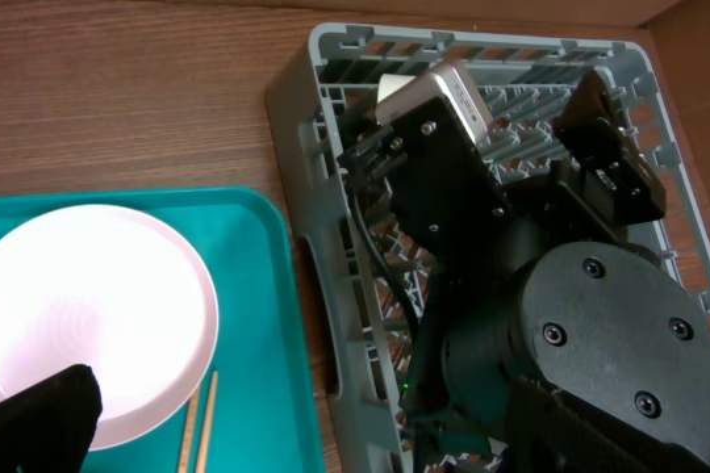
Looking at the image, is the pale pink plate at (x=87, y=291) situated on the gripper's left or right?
left
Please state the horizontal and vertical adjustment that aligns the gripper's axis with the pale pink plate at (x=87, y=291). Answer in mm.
175 to the left, 118 down
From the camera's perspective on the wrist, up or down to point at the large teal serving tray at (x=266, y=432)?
down
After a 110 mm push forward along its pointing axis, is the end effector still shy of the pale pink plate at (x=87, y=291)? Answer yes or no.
yes
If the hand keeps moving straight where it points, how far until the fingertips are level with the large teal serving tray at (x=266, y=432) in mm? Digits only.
191
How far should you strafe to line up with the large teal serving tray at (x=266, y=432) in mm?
33 to the left
